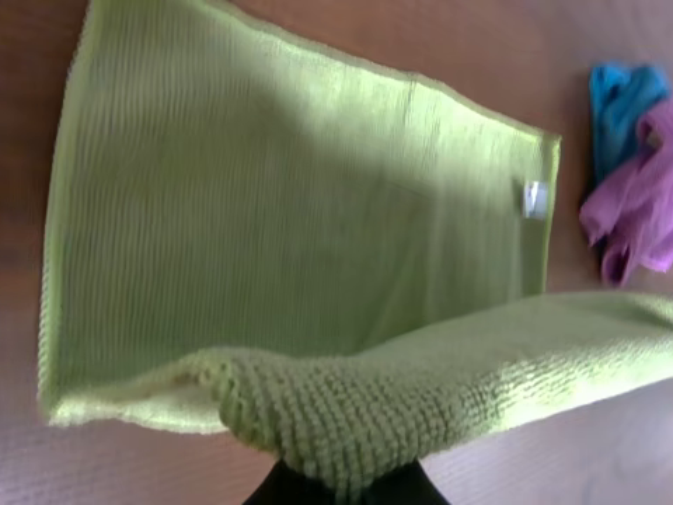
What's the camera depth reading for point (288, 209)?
About 197mm
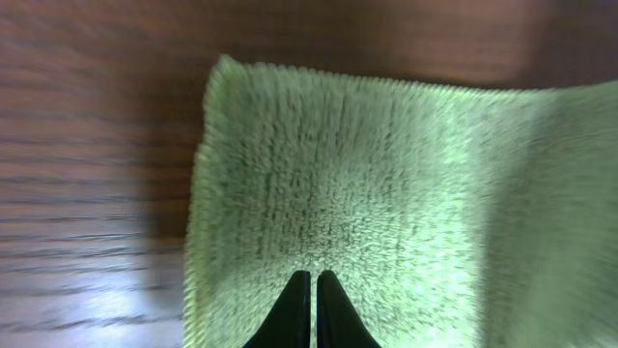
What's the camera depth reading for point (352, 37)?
About 109mm
